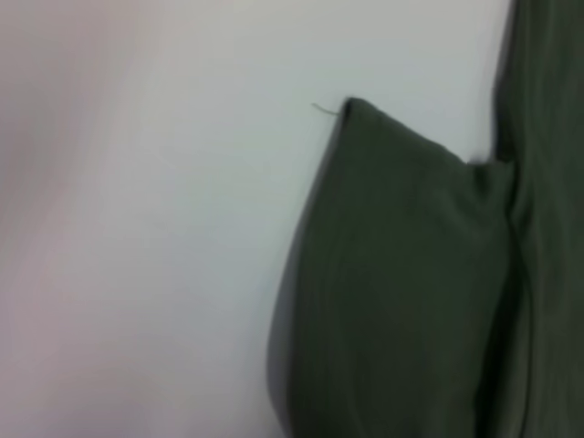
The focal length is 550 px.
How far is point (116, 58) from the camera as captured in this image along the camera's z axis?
0.539 feet

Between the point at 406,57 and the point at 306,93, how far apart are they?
0.061 m

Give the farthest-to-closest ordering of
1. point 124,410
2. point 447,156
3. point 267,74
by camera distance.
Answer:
point 447,156
point 267,74
point 124,410

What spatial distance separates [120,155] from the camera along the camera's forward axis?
0.161 metres

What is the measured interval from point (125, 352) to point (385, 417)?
101 millimetres

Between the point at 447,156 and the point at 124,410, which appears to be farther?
the point at 447,156

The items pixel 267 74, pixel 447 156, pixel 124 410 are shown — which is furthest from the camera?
pixel 447 156

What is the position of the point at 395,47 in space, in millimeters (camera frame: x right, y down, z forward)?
(46, -74, 237)

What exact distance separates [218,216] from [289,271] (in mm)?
32

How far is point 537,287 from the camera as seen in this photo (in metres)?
0.256

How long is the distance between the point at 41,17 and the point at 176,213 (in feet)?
0.213

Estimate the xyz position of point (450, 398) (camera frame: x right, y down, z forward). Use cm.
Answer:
(6.6, 7.0, 22.4)

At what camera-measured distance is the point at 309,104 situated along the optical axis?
205 millimetres

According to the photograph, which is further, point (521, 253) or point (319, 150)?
point (521, 253)

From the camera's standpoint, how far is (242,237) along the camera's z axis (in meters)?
0.181

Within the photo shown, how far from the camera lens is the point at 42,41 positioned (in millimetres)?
153

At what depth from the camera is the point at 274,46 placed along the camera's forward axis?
0.199m

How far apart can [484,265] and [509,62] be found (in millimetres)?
110

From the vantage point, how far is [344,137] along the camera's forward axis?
0.687 feet

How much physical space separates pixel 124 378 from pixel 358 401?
0.279ft

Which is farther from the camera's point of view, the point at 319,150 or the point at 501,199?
the point at 501,199

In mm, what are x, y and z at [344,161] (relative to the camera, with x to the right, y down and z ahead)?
(22, -23, 208)

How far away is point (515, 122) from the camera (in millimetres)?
274
